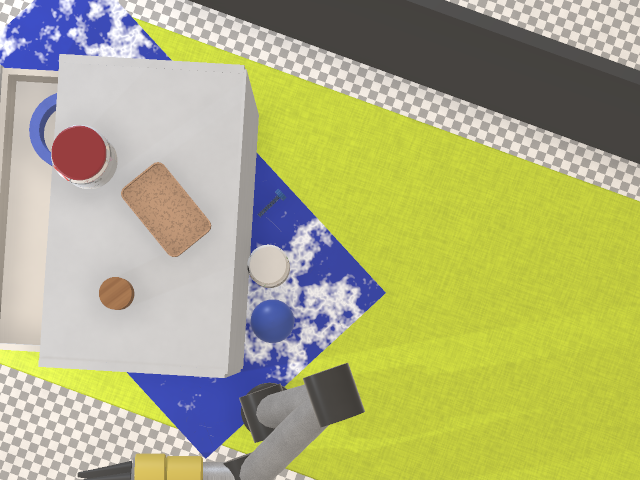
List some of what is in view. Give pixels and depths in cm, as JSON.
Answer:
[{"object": "cylinder", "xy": [116, 293], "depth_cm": 258.8}, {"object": "tray", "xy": [166, 209], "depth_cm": 263.0}]

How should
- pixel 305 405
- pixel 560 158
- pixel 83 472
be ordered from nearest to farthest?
pixel 305 405
pixel 83 472
pixel 560 158

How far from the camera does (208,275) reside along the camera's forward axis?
103.51 inches

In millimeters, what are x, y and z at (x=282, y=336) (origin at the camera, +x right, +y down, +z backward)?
(-56, 145, -3105)

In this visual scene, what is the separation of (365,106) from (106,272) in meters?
0.690

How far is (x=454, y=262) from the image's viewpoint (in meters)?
3.164

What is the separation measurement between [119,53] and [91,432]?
3.130ft

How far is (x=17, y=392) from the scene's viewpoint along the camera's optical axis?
12.701 ft

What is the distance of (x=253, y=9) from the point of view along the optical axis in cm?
372.1

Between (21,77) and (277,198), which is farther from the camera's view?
(277,198)

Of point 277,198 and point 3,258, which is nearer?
point 3,258

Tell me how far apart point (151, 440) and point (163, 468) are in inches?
33.24

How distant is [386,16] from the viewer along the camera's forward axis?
3278 millimetres

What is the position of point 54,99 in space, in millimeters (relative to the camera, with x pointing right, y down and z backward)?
(-347, -184, -2694)

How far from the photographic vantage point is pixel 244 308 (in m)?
3.063

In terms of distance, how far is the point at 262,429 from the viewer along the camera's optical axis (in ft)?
9.856

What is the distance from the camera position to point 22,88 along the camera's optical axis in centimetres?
274.3

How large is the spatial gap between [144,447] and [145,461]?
83.7 cm
